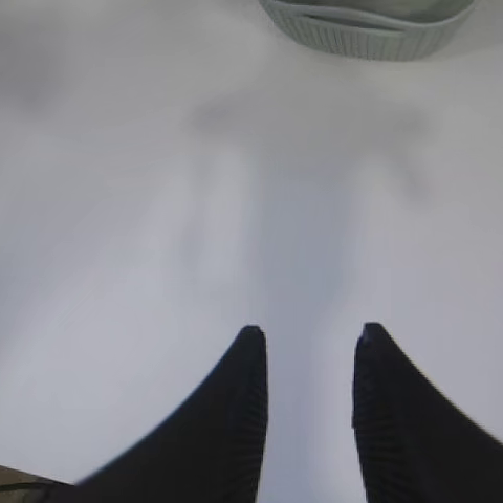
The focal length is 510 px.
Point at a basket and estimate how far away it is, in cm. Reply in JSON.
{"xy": [367, 31], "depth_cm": 31.9}
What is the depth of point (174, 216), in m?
0.401
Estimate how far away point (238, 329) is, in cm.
39.0
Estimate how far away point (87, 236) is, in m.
0.406
